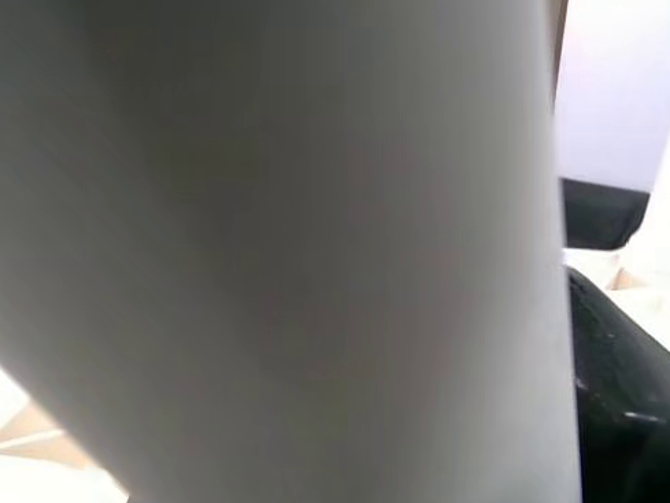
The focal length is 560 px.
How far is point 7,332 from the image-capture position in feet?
0.18

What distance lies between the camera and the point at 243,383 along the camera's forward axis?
5.7 centimetres

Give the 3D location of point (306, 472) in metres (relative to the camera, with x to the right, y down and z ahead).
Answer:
(-0.003, 0.025, 0.062)

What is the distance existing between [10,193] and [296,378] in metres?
0.03

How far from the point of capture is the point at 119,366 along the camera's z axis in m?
0.06

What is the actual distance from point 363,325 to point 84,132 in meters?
0.03

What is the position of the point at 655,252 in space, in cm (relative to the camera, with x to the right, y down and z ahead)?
(25.2, 0.1, 42.6)

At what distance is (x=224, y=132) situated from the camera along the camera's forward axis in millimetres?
47

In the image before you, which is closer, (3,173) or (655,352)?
(3,173)

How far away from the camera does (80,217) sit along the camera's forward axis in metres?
0.05

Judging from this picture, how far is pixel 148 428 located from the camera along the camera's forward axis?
2.39 inches

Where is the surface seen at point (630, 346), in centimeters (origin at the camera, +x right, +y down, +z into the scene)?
(3.7, 1.2, 6.8)

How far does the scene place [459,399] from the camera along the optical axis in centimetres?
5.9

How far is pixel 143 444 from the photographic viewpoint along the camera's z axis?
62mm

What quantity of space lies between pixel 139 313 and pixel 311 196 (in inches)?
0.80

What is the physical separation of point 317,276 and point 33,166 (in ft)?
0.09

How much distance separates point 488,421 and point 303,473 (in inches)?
0.86

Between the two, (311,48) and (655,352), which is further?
(655,352)

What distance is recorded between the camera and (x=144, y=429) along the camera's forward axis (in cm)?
6.1
